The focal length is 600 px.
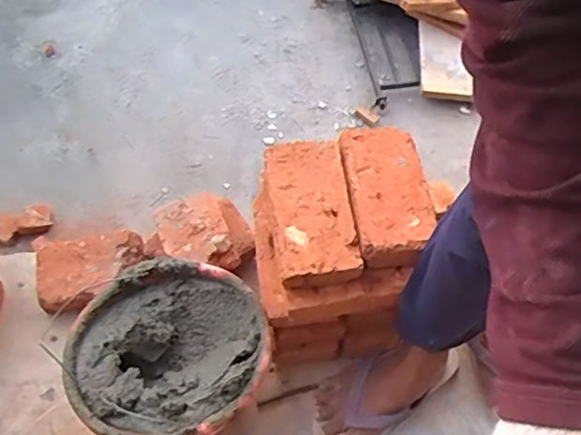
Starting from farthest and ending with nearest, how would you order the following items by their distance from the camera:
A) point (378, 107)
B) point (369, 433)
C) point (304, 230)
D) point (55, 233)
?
point (378, 107) → point (55, 233) → point (369, 433) → point (304, 230)

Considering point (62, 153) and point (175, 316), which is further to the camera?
point (62, 153)

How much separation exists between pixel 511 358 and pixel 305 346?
0.530m

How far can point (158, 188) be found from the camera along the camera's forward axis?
247.4 centimetres

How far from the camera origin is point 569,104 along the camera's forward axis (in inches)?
11.97

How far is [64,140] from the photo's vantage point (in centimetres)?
254.3

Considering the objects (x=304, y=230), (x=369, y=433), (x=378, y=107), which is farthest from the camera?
(x=378, y=107)

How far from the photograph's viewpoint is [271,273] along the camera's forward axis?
0.807m

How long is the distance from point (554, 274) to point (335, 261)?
397mm

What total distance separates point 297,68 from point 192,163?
0.751 metres

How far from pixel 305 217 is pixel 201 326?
0.677 ft

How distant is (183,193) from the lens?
2.490 meters

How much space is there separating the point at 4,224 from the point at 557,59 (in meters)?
2.364

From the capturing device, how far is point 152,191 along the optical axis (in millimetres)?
2470

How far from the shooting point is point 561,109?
12.00 inches

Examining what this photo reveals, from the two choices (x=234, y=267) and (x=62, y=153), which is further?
(x=62, y=153)

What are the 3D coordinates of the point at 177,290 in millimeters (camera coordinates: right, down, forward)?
(-149, 96, 791)

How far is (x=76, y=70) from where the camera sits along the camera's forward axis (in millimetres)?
2746

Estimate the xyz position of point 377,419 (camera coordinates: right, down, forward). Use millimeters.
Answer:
(117, 272, 806)

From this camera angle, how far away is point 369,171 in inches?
30.13

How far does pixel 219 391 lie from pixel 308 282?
0.550ft

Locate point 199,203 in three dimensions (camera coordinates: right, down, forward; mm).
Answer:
(-139, -21, 908)

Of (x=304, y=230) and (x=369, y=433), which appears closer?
(x=304, y=230)
